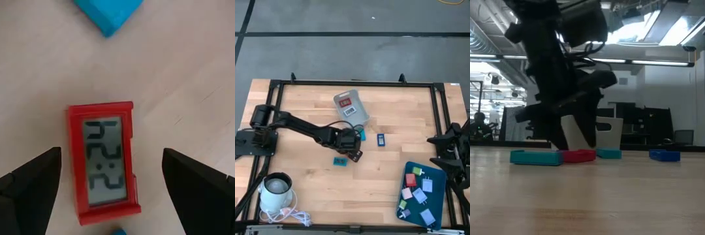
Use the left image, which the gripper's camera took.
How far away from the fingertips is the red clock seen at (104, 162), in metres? 0.007
